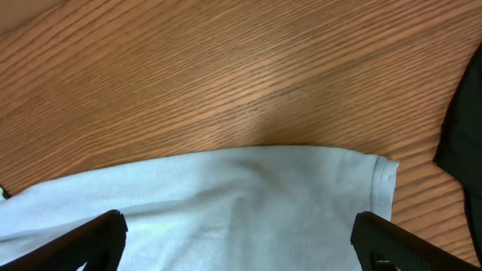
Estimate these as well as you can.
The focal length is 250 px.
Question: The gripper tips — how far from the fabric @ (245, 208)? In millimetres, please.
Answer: around 135 millimetres

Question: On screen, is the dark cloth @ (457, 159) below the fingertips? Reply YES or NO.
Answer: NO

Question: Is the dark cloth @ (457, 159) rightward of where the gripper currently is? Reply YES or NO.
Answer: YES

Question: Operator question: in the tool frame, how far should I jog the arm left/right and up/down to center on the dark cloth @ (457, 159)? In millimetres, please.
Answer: 174 millimetres to the right; 27 millimetres down

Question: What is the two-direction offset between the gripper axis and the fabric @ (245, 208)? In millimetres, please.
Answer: 5 millimetres to the right; 84 millimetres down

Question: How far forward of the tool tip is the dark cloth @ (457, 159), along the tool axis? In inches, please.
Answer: around 3.8 inches

